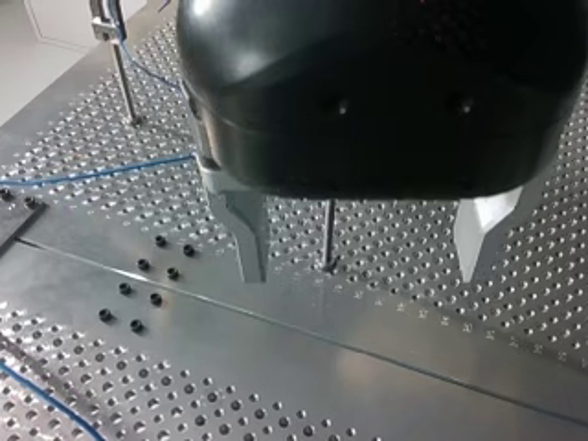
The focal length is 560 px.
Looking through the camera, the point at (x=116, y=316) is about 19.3 in away.
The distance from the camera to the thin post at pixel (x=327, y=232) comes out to 19.5 in.
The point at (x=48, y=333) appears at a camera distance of 18.8 in.
